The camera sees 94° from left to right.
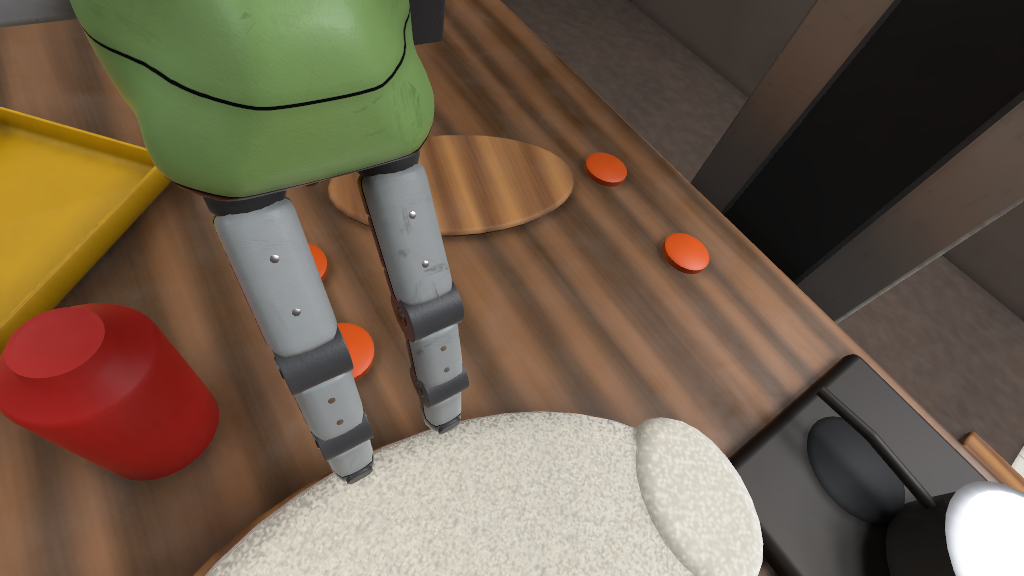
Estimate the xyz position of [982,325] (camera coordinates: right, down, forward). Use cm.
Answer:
(156.8, 12.5, 158.7)

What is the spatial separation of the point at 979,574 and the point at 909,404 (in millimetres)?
151

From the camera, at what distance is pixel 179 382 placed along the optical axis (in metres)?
0.23

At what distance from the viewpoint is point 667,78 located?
6.807 feet

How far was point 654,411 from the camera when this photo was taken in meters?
0.35

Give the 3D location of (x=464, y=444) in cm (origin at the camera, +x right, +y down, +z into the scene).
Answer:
(-2.6, 8.5, 26.0)

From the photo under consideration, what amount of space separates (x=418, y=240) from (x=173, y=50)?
0.07m

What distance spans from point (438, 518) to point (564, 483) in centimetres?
6.9

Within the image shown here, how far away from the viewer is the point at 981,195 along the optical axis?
0.45 m

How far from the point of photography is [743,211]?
0.66 m

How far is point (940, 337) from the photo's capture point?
4.964 ft

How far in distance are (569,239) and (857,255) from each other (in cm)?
38.0

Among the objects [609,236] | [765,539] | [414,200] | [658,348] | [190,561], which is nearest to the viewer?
[414,200]

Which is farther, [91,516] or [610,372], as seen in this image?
[610,372]

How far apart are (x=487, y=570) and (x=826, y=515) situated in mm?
239

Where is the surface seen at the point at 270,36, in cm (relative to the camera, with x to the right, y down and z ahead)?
(-4.2, -4.4, 8.3)

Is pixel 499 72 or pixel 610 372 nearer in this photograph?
pixel 610 372

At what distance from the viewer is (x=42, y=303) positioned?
0.958 feet

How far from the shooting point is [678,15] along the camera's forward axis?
2248 mm

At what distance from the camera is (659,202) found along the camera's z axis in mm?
483

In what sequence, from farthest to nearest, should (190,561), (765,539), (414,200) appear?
(765,539) → (190,561) → (414,200)

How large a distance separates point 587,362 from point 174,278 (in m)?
0.30

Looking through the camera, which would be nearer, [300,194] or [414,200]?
[414,200]
